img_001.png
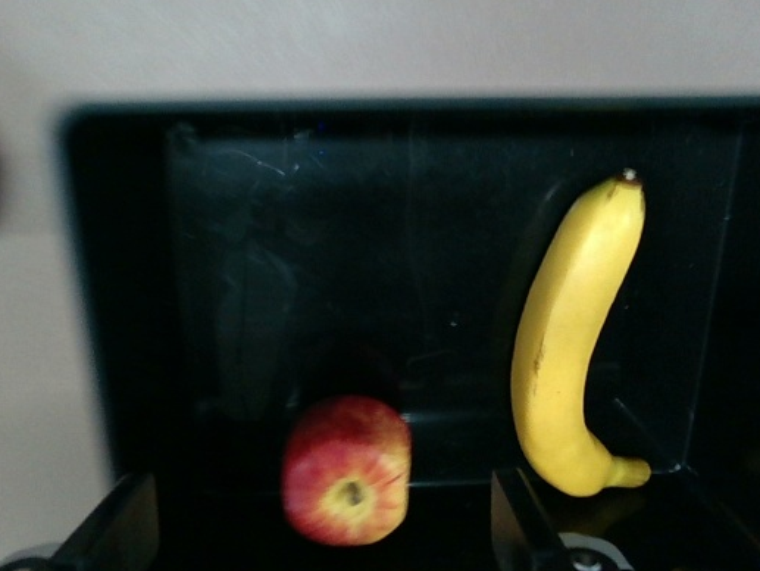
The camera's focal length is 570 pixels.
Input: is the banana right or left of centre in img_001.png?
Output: right
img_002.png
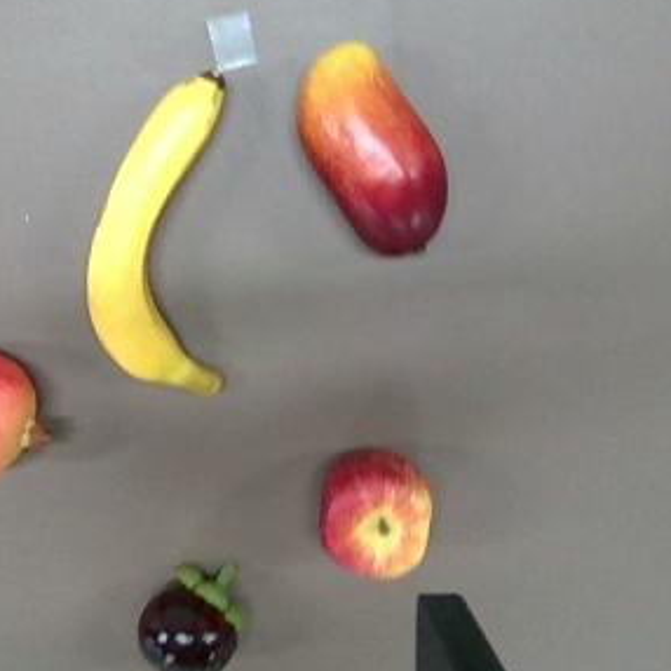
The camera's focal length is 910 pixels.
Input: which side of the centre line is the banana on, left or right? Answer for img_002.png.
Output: left
